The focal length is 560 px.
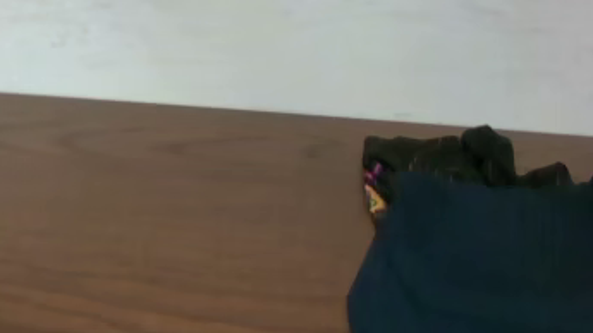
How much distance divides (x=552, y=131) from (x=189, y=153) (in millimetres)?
388

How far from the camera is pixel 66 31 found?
0.583 meters

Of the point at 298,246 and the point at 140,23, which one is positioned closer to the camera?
the point at 298,246

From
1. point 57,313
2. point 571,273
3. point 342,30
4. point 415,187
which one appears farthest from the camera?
point 342,30

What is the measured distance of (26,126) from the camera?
1.808ft

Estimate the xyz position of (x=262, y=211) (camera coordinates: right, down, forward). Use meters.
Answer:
(-0.028, 0.037, 0.447)

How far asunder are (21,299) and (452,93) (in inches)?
18.00

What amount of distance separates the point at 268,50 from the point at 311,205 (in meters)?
0.200

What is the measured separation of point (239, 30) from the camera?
0.576 metres

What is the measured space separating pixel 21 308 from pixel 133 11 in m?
0.345

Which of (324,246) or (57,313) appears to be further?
(324,246)

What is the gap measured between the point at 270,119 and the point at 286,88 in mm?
37

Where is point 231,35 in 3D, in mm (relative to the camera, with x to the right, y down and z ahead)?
(-68, -136, 580)

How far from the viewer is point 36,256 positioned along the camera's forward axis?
1.232ft

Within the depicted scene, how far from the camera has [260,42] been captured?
1.908 feet

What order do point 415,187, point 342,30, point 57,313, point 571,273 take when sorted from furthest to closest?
point 342,30, point 415,187, point 571,273, point 57,313

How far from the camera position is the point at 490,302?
14.14 inches

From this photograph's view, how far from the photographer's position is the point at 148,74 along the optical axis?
23.70 inches

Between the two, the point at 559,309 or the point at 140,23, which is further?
the point at 140,23

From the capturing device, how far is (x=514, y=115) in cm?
61.1

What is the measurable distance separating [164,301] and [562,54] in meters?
0.465

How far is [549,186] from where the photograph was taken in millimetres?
468

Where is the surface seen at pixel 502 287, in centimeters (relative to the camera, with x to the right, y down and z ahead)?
(13.4, 8.0, 37.0)
